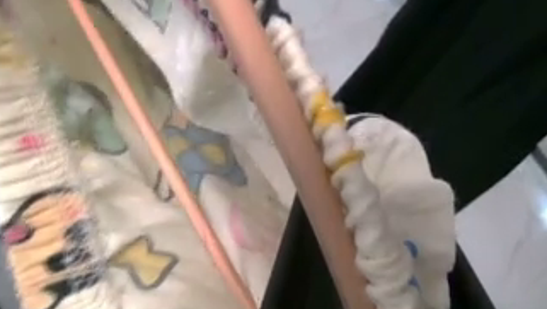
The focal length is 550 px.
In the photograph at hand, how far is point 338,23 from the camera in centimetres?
150.2

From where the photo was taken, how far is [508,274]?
1.274 m

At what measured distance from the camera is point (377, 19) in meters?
1.546

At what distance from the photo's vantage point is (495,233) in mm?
1316

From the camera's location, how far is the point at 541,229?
1.351 metres

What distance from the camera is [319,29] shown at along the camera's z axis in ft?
4.834

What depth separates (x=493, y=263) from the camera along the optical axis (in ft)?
4.184

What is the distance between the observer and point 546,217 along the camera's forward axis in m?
1.369

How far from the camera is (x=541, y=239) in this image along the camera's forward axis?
1338 millimetres
